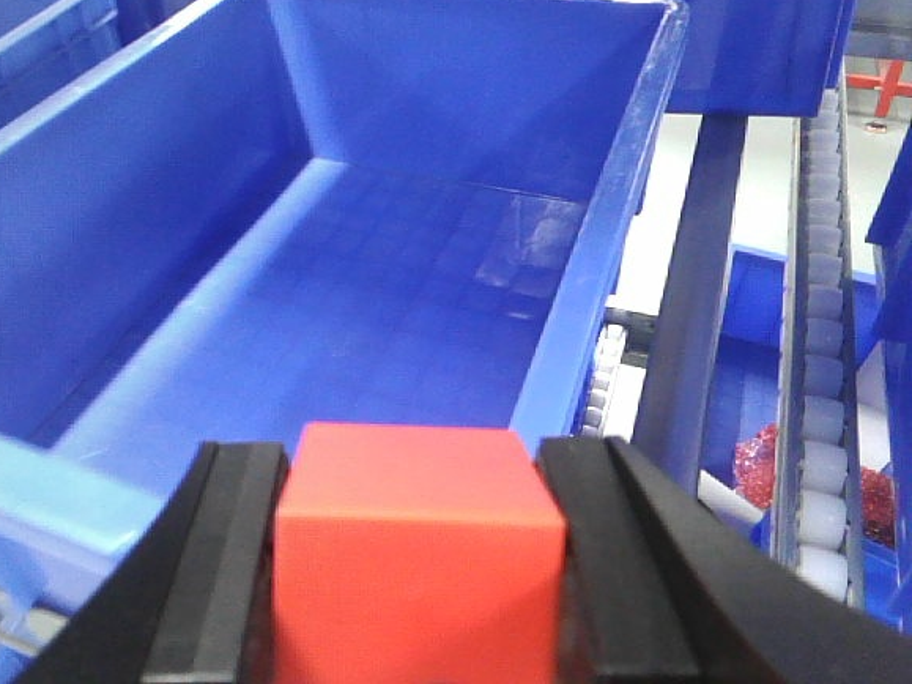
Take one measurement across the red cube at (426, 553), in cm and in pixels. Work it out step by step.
Real span ≈ 3.4 cm
Edges: (274, 553), (564, 553)
Span in the image = 564 - 274 = 290 px
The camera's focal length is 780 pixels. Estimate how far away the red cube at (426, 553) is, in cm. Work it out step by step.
Depth = focal length × real span / span in the image = 780 × 3.4 / 290 = 9.1 cm
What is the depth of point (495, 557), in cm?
9.1
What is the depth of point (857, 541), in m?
0.422
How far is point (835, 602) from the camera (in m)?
0.073
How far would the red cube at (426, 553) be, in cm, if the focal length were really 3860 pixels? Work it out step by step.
Depth = focal length × real span / span in the image = 3860 × 3.4 / 290 = 45.3 cm
